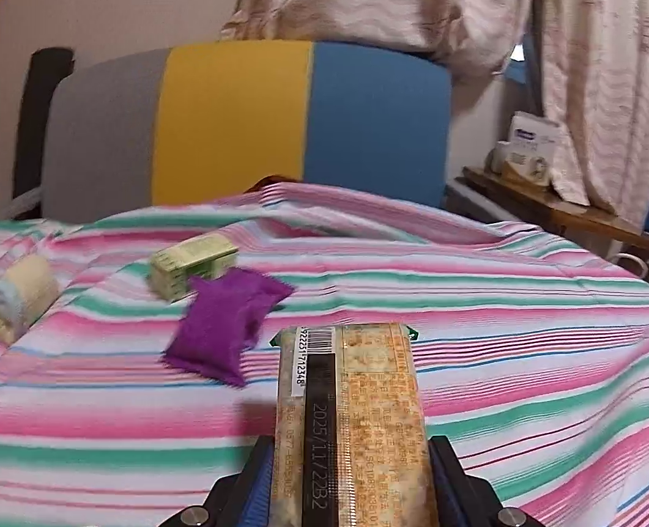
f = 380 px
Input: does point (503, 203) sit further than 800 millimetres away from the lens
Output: yep
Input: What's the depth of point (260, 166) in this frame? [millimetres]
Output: 891 millimetres
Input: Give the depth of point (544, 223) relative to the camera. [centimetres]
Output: 81.8 centimetres
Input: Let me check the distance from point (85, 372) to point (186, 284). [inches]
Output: 4.3 inches
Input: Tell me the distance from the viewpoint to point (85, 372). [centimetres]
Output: 18.9 centimetres
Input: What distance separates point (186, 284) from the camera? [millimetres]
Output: 279 millimetres
